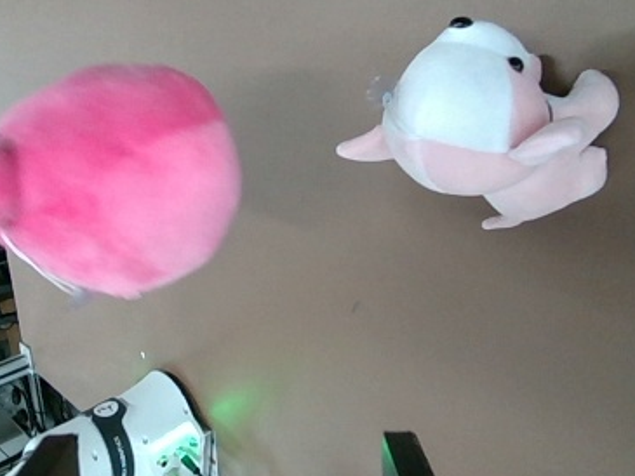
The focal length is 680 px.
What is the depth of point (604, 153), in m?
0.491
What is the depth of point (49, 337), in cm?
146.7
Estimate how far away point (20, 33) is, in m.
1.202
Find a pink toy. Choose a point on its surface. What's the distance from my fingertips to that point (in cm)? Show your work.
Where the fingertips would meet: pixel (229, 455), depth ≈ 16.4 cm
Pink toy: pixel (472, 129), depth ≈ 40.5 cm
Ahead = object depth - fingertip depth = 40.5 - 16.4 = 24.1 cm
Right of the fingertips ≈ 13.0 cm
Down from the fingertips ≈ -10.9 cm
Straight-line distance = sqrt(ahead^2 + right^2 + down^2) = sqrt(24.1^2 + 13.0^2 + (-10.9)^2) = 29.5 cm
